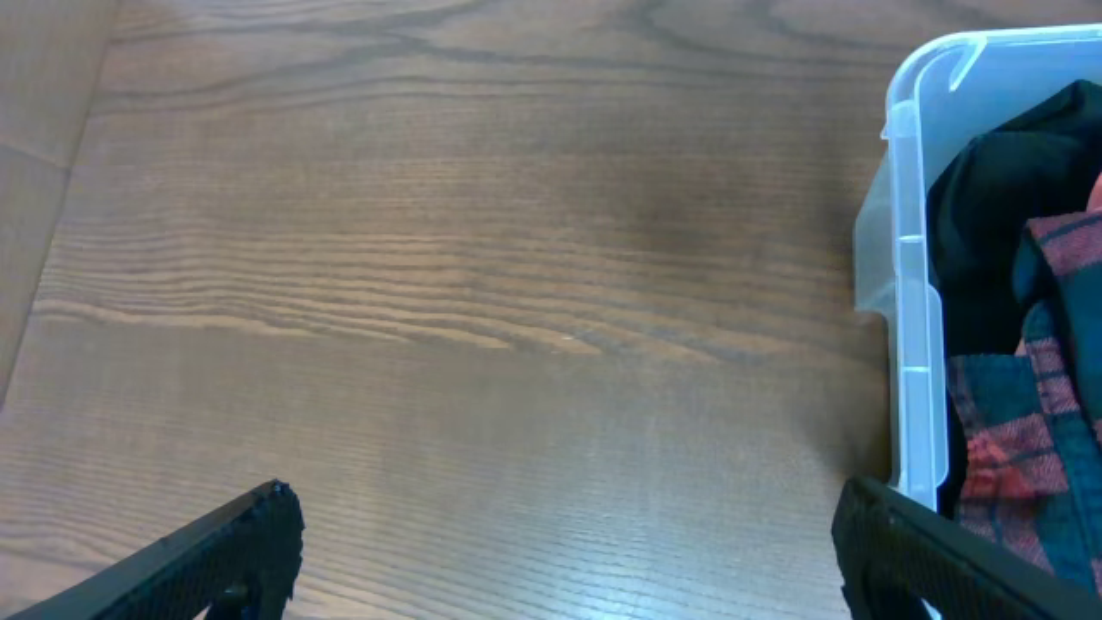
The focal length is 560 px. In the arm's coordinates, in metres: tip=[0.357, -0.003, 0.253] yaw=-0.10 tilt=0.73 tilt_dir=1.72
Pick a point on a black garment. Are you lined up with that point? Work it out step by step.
Black garment: at (1020, 178)
Spot straight below the gripper: (643, 468)
Offset right in the picture ≈ 0.175 m
Offset up in the picture ≈ 0.128 m
Picture right, in the arm's axes = (cos(yaw), sin(yaw)) = (cos(-0.10), sin(-0.10)) = (0.995, -0.100)
Picture up, in the arm's axes = (-sin(yaw), cos(yaw)) = (0.100, 0.995)
Move = offset right · picture right + offset up · picture up = 0.175 · (0.995, -0.100) + 0.128 · (0.100, 0.995) = (0.187, 0.110) m
Goal = tip + move = (0.357, -0.003) + (0.187, 0.110) = (0.544, 0.107) m
Length of the move = √(0.187² + 0.110²) = 0.217 m
Lined up (within 0.02 m)? 0.217 ≥ 0.02, so no
